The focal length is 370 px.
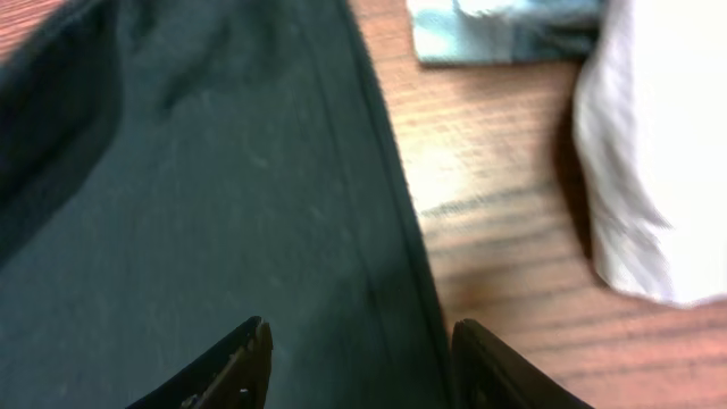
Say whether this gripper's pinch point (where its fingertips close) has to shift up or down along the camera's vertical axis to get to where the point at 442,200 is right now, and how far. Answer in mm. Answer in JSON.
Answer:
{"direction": "up", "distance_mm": 36}

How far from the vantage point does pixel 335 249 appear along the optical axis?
0.484ft

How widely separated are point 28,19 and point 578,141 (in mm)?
266

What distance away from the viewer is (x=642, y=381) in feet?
0.402

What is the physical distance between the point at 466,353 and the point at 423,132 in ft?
0.293

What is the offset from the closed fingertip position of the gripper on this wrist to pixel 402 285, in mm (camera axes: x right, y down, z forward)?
(16, -3, 46)

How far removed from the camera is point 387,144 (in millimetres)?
149

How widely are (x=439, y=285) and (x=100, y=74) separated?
0.619ft

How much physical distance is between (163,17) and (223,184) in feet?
0.303

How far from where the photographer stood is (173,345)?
154 mm

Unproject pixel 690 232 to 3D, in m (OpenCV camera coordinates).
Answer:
(0.084, 0.007, 0.092)

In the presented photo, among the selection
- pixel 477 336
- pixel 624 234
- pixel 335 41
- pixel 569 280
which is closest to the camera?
pixel 477 336

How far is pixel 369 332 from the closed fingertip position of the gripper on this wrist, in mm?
48

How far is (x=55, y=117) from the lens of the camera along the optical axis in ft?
0.594

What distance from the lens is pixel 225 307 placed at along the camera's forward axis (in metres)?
0.153

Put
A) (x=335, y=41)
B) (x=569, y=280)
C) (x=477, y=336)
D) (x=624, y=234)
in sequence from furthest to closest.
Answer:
1. (x=335, y=41)
2. (x=569, y=280)
3. (x=624, y=234)
4. (x=477, y=336)

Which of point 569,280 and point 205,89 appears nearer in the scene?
point 569,280

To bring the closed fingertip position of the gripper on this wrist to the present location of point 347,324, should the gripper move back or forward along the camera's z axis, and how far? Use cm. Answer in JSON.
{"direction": "forward", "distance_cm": 4.8}

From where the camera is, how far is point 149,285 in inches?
6.31

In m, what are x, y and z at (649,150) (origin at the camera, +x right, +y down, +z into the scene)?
(0.068, -0.012, 0.086)

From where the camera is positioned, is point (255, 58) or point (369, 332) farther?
point (255, 58)

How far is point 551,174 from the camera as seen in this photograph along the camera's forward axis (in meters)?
0.136

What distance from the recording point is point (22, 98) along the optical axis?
18.6 cm

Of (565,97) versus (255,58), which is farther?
(255,58)

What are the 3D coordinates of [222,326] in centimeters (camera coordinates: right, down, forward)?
(-5.7, 5.1, 15.2)

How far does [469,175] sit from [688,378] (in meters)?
0.097
